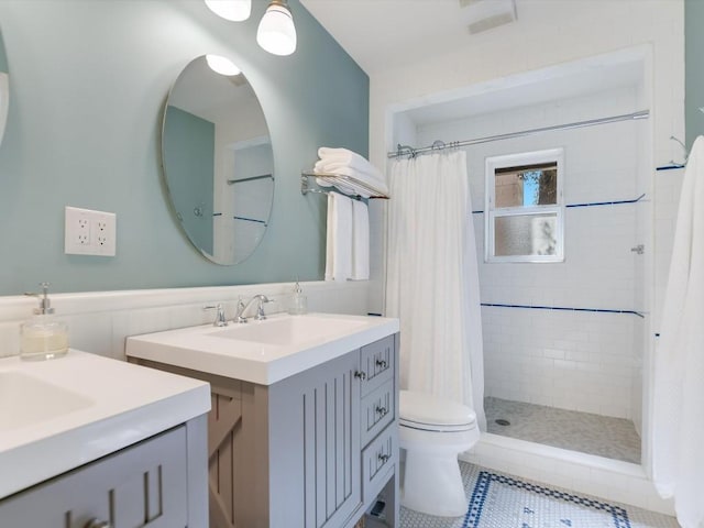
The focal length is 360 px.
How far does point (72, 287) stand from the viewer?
969mm

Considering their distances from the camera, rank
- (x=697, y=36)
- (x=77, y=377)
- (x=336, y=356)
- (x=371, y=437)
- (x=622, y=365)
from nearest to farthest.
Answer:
(x=77, y=377)
(x=336, y=356)
(x=371, y=437)
(x=697, y=36)
(x=622, y=365)

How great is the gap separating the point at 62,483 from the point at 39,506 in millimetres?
27

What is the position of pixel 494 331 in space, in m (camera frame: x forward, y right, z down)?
(3.02, 1.19, 0.57)

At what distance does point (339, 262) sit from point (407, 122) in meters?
1.71

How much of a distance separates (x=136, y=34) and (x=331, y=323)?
3.82ft

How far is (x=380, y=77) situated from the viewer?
97.3 inches

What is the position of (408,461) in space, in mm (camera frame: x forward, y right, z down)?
(1739, 273, 952)

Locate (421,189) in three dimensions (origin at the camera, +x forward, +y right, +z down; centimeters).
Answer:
(226, 44, -46)

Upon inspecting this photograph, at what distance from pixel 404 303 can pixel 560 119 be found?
194 centimetres

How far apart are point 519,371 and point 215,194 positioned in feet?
8.79

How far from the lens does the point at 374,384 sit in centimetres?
128

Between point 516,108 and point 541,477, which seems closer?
point 541,477

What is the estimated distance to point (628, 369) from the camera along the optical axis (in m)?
2.56

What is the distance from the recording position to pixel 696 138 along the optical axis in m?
1.47

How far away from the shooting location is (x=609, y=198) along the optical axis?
2.62 m

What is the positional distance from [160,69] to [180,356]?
94cm

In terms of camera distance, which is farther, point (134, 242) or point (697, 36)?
point (697, 36)

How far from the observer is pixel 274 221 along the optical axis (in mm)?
1688

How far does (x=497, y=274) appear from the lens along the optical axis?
302 centimetres

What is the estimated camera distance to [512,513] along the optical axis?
164 cm

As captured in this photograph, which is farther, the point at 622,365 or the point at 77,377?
the point at 622,365

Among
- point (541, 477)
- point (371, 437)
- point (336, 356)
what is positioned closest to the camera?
point (336, 356)
